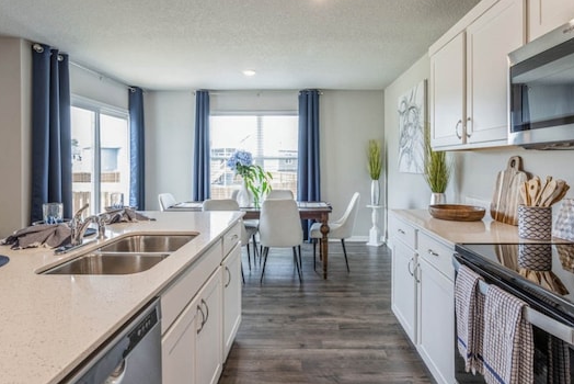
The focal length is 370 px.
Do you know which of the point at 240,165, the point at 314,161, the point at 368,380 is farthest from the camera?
the point at 314,161

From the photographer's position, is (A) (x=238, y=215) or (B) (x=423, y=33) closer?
(A) (x=238, y=215)

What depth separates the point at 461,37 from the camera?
2.23 meters

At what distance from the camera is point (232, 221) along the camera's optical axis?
8.01ft

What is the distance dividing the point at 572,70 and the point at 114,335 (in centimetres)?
172

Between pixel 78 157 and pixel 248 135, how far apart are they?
8.03 feet

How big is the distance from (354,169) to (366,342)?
3618mm

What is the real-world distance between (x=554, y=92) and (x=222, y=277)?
5.85ft

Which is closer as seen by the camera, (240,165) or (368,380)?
(368,380)

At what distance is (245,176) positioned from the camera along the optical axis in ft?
14.8

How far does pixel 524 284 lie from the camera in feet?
3.80

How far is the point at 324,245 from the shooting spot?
13.3 feet

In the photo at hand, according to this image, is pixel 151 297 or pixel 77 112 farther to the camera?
pixel 77 112

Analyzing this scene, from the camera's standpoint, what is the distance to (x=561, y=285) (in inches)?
43.7

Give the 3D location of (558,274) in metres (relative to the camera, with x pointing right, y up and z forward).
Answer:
(0.89, -0.27, 1.23)

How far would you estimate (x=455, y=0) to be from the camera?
257 centimetres

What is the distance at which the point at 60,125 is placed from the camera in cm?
392

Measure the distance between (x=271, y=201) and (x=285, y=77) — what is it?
78.2 inches

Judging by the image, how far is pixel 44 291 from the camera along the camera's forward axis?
1103mm

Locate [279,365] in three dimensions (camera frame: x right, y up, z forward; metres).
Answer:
(-0.04, -1.06, 2.32)

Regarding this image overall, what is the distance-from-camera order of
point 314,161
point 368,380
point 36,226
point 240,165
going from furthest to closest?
point 314,161 > point 240,165 > point 368,380 > point 36,226

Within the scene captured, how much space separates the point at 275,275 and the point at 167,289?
9.80ft

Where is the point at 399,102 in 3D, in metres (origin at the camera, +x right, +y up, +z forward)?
(1.48, 1.18, 4.87)
